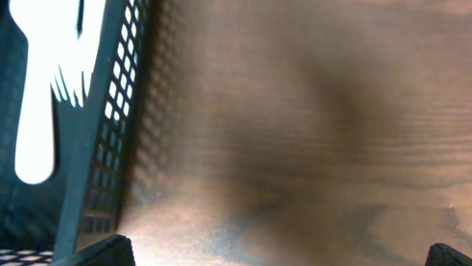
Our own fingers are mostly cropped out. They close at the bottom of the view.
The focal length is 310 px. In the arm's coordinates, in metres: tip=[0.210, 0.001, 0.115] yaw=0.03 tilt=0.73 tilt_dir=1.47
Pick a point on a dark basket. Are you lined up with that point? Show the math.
Dark basket: pixel (39, 222)
Going straight down, the gripper lands at: (254, 254)
Gap right in the image ≈ -0.139 m
Gap up in the image ≈ 0.018 m
Image right, in the arm's axes = (cos(yaw), sin(yaw)) = (cos(0.03), sin(0.03)) = (1.000, 0.030)
Image up, in the arm's axes = (-sin(yaw), cos(yaw)) = (-0.030, 1.000)
Move = gap right × image right + gap up × image up = -0.139 × (1.000, 0.030) + 0.018 × (-0.030, 1.000) = (-0.140, 0.014) m
New position = tip + move = (0.210, 0.001) + (-0.140, 0.014) = (0.070, 0.015) m
Distance to move = √((-0.140)² + 0.014²) = 0.141 m
Lined up (within 0.02 m)? 0.141 ≥ 0.02, so no
